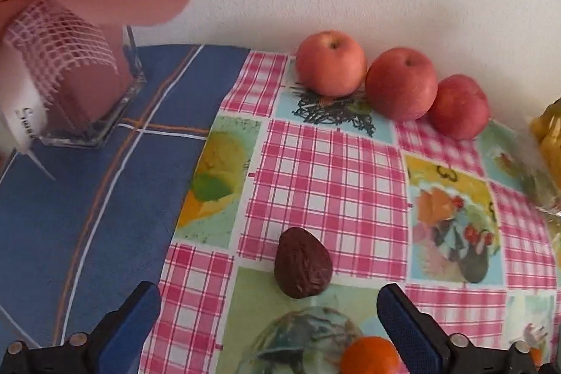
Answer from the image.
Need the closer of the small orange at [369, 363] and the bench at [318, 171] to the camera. The small orange
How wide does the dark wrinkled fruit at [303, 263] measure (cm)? 3.5 centimetres
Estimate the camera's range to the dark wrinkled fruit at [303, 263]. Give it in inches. 5.6 inches
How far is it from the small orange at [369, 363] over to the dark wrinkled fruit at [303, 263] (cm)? 7.0 centimetres
